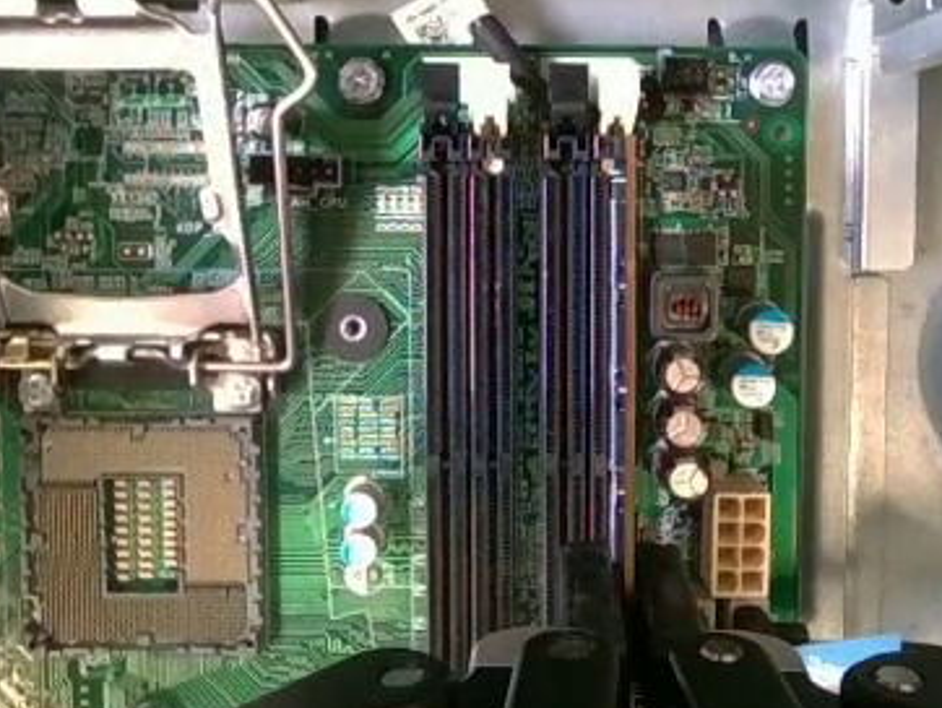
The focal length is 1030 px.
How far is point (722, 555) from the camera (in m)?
0.177
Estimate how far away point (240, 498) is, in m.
0.181
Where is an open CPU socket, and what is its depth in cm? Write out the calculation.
Pixel: (134, 532)
Endpoints: (29, 533), (256, 533)
Size in pixels = 256 - 29 = 227 px
Real size ≈ 4.0 cm
Distance from the camera = focal length * real size / size in pixels = 1030 * 4.0 / 227 = 18.1 cm
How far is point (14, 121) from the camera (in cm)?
17.7
